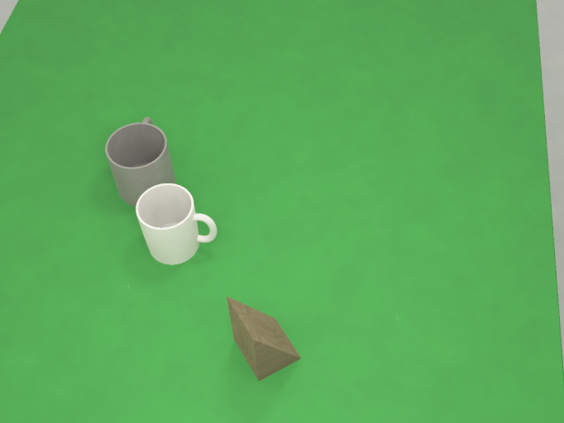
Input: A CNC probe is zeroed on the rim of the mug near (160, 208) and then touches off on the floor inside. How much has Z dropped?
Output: 86 mm
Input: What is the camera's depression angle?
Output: 53°
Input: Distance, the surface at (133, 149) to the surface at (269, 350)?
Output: 414 mm
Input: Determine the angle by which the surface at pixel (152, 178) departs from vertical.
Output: 0°
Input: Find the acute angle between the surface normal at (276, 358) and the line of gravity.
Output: 90°
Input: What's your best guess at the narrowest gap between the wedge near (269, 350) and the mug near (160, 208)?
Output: 136 mm
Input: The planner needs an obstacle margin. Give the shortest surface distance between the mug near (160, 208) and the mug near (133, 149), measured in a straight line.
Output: 38 mm
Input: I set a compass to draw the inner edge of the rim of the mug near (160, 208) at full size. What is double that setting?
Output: 73 mm
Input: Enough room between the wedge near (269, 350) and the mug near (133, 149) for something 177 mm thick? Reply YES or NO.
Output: YES
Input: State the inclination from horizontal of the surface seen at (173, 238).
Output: 89°
